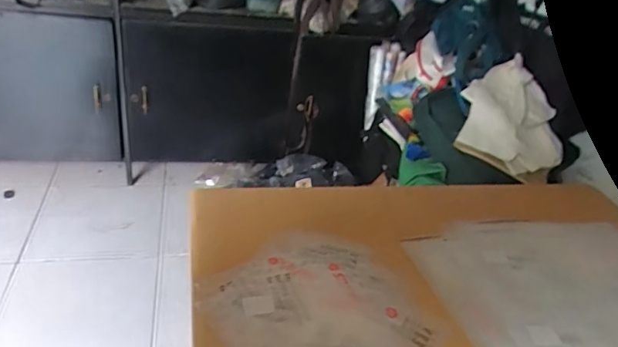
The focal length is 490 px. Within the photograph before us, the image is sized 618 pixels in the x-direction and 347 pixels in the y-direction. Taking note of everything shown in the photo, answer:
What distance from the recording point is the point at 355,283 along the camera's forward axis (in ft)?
1.612

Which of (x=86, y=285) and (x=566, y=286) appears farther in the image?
(x=86, y=285)

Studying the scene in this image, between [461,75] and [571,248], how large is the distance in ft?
2.638

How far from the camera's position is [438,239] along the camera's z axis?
0.568m

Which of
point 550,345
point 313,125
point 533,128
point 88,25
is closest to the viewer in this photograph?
point 550,345

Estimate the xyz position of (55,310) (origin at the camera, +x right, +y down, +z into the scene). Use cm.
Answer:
(-78.0, 42.2, 150.6)

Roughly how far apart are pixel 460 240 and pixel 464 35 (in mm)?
967

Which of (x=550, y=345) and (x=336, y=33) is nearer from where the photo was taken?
(x=550, y=345)

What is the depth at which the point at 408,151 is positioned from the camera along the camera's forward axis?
52.37 inches

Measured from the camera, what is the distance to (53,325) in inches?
59.59

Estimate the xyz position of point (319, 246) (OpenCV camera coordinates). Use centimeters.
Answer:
(1.1, 8.0, 53.5)

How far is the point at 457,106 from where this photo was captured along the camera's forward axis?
4.083 ft

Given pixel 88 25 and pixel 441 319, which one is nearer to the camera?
pixel 441 319

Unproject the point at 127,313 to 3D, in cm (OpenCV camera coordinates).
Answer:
(-57.5, 44.4, 155.3)

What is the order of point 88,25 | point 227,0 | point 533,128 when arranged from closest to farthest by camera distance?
point 533,128, point 88,25, point 227,0

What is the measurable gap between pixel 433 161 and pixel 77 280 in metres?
1.113

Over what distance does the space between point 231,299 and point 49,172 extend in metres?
1.571

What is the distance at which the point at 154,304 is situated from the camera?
155.1 centimetres

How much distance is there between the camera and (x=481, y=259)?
0.542m

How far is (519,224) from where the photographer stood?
2.014 feet

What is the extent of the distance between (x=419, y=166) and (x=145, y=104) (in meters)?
0.978

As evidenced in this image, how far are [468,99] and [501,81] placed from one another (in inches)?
4.09

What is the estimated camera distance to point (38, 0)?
1.338m
